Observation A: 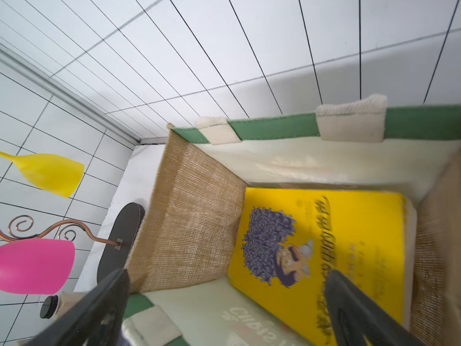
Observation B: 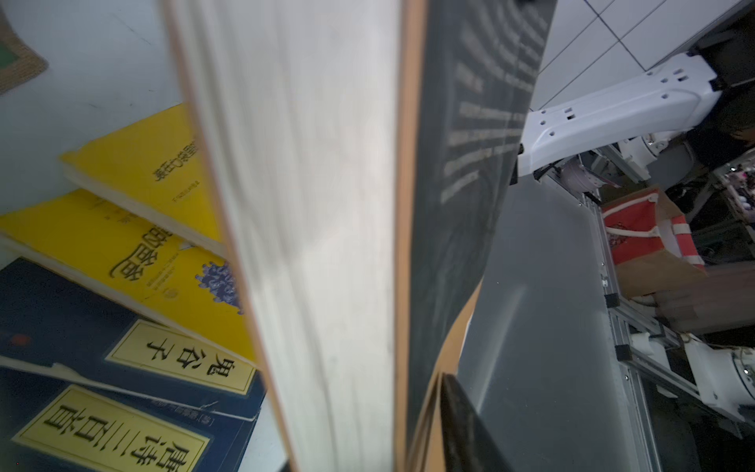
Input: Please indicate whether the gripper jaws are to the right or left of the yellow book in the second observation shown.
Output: right
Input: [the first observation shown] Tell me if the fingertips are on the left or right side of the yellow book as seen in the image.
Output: left
